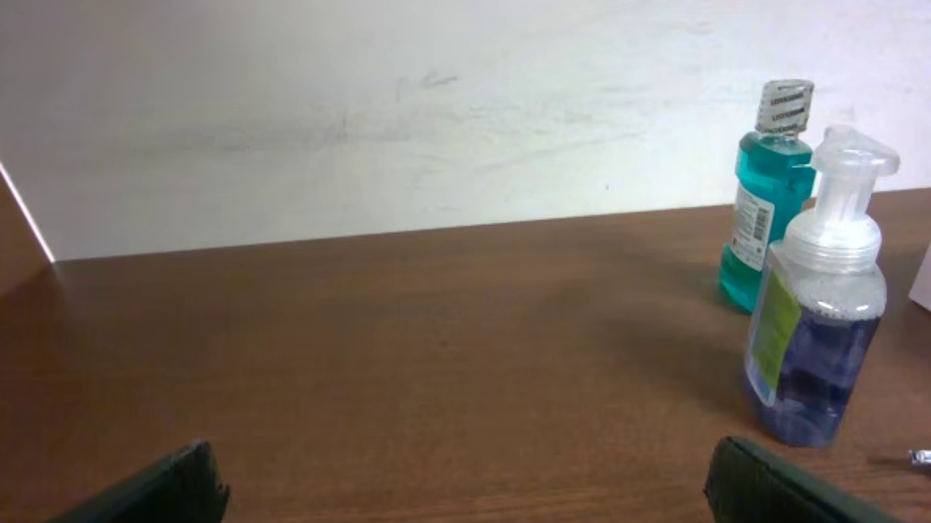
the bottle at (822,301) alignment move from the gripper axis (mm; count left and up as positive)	[-182, -50]
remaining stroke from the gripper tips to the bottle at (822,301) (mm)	162
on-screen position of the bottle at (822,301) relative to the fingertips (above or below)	above
